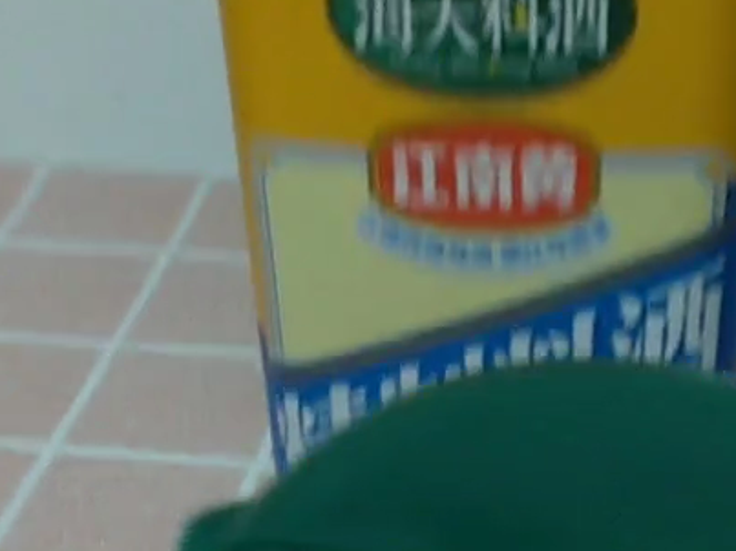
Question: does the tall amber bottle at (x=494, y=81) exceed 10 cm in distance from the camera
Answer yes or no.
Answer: Yes.

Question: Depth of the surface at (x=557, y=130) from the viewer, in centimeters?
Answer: 20.5

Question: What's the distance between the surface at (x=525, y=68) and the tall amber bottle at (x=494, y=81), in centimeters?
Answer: 0.4

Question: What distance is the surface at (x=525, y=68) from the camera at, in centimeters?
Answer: 20.0

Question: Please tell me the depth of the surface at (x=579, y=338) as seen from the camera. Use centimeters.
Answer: 22.7

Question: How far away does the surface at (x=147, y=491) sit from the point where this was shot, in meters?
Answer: 0.366

